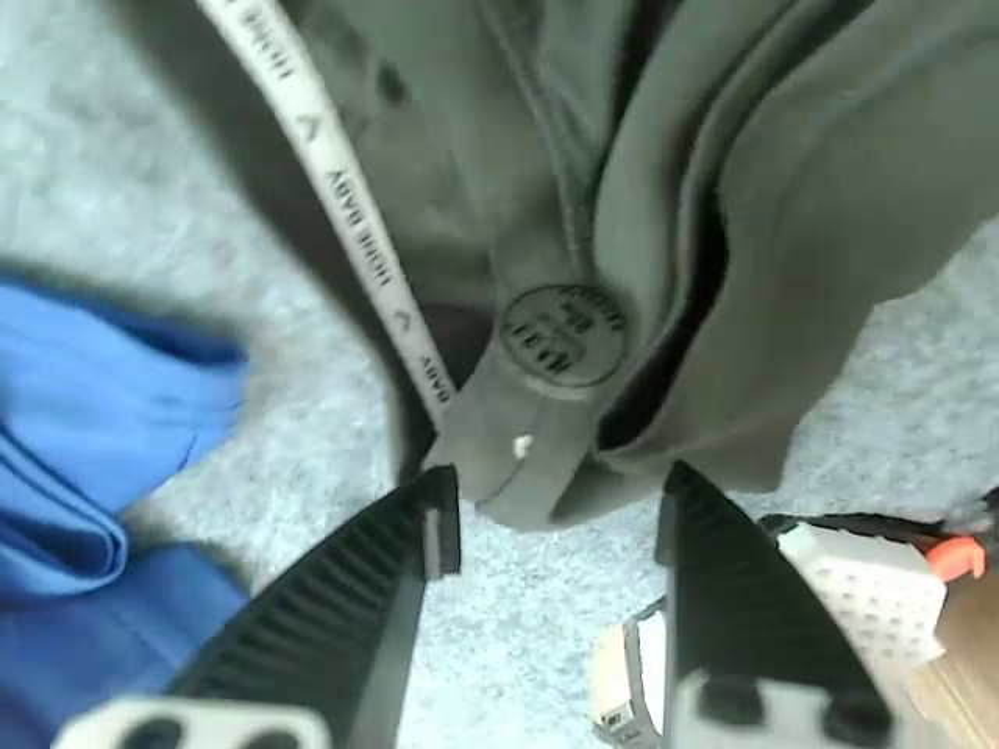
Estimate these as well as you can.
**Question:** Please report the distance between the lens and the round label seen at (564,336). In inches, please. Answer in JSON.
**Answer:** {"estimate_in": 5.6}

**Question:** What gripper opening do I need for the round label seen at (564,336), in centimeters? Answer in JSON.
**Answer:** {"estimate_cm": 2.4}

